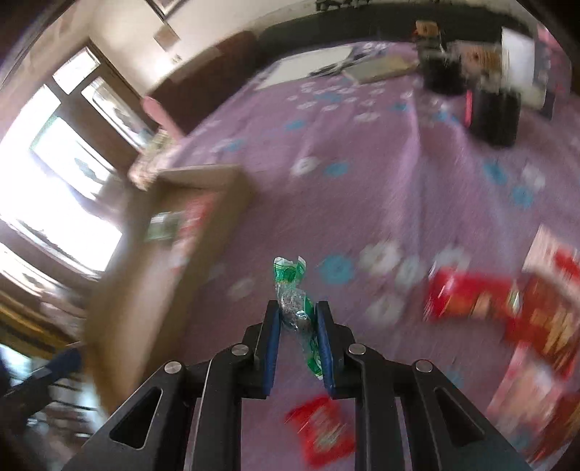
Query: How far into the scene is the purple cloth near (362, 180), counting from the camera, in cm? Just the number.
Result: 16.7
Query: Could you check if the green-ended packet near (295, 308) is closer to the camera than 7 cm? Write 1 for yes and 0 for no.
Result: 0
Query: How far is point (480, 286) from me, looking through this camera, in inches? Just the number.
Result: 3.5
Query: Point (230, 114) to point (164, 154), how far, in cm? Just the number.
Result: 172.4
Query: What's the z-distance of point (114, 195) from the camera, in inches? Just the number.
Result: 85.3
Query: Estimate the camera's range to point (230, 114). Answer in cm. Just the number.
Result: 35.4
